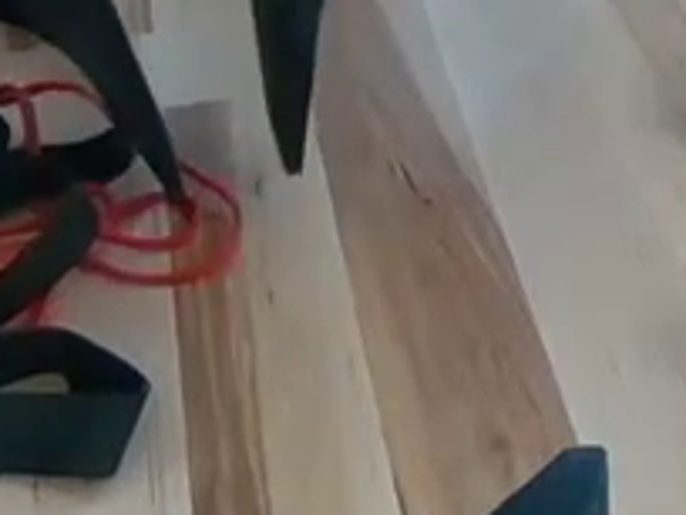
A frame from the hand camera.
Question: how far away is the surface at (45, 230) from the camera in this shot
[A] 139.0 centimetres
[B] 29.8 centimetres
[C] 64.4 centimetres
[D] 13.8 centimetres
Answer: B

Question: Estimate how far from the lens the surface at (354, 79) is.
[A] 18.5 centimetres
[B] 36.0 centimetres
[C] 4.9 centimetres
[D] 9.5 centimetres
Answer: B

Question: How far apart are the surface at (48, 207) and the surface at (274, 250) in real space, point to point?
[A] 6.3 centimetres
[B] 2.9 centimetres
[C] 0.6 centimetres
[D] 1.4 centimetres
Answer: A

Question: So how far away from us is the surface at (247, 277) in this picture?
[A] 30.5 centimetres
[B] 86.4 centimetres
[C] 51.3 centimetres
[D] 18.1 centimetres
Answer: A

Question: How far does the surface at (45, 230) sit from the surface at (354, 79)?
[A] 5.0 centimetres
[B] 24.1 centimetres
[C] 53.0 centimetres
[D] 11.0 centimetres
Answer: D

